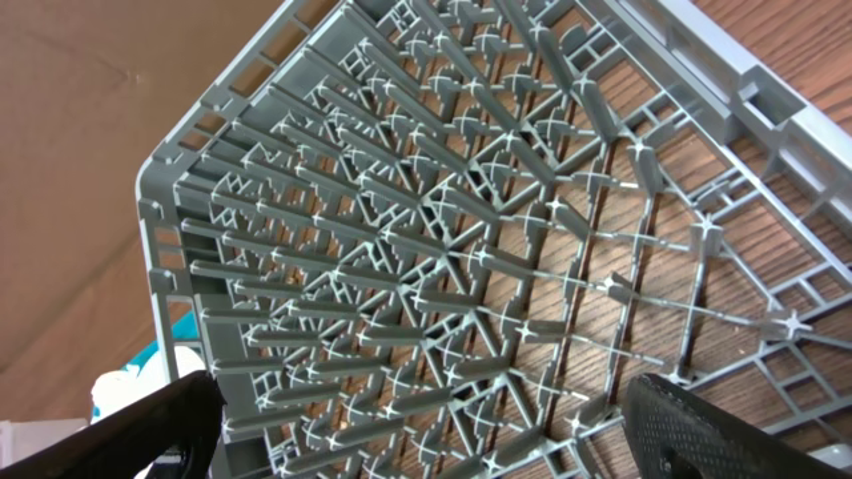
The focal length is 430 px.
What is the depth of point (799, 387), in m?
0.232
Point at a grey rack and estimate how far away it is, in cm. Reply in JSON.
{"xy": [314, 192], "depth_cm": 46.3}
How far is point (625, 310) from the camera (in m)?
0.287
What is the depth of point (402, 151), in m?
0.411
